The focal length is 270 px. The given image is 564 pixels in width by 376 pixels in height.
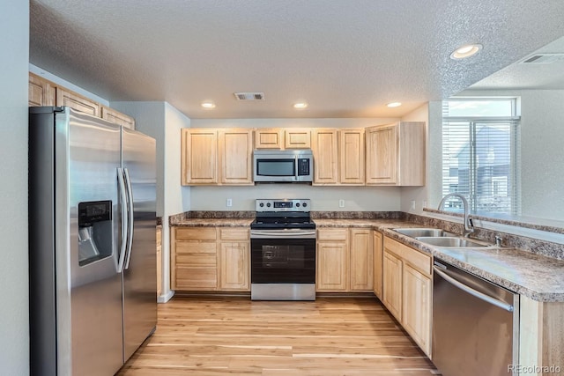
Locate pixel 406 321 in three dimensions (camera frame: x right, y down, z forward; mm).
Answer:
(1105, 1187, 2410)

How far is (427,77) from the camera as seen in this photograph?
8.16 ft

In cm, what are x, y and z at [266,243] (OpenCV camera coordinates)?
(-19, 67, 329)

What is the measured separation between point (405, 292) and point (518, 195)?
2.54 metres

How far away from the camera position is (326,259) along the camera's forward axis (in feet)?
11.0

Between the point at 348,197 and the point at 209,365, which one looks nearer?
the point at 209,365

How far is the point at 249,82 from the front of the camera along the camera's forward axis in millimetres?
2574

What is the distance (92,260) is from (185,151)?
221cm

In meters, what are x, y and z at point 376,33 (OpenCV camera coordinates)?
(0.61, -1.00, 1.75)

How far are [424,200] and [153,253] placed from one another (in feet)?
9.89

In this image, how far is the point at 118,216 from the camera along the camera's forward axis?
1827mm

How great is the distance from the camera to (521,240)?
1899mm

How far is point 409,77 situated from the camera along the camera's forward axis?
2469 millimetres

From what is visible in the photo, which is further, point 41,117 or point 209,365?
point 209,365

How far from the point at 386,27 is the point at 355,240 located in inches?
92.7

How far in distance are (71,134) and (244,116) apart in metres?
2.57

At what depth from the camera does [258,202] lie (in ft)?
12.7

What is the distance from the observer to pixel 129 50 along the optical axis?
6.50 feet

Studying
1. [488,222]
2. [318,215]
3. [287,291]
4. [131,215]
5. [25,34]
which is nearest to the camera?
[25,34]

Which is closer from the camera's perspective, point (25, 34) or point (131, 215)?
point (25, 34)

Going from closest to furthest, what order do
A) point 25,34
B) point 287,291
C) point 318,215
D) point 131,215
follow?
point 25,34 → point 131,215 → point 287,291 → point 318,215

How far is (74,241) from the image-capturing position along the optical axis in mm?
1478

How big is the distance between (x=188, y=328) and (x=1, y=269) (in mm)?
1734
